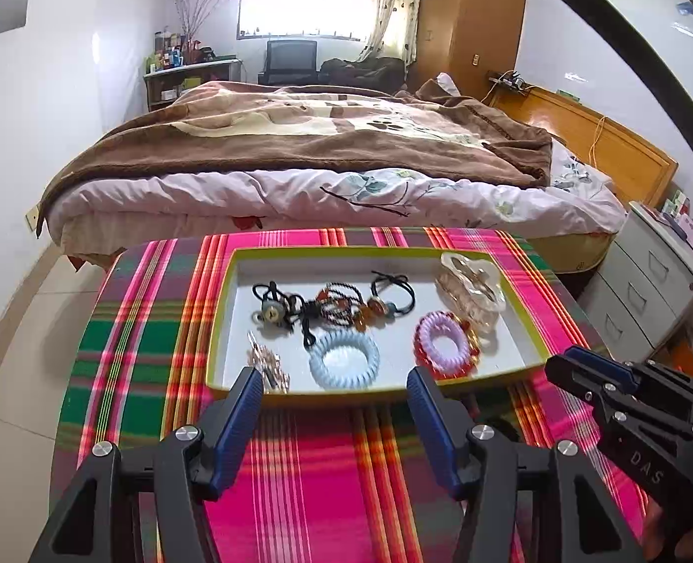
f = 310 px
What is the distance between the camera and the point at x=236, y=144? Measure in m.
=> 0.699 metres
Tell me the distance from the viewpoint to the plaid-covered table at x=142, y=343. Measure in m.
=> 0.224 metres
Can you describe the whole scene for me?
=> A shallow tray of hair ties and other small accessories sits on a surface covered with a bright plaid cloth, with black and blue gripper jaws in the foreground. Behind it is a bed with a brown blanket and floral bedding. A dark chair stands near a window at the back, and there is a set of drawers on the right.
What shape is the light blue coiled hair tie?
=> It is shaped like a ring.
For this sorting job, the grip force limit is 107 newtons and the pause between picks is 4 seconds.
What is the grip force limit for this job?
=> The grip force limit is 107 newtons.
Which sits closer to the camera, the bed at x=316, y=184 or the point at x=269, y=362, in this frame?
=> the point at x=269, y=362
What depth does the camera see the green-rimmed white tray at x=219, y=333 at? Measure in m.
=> 0.222 metres
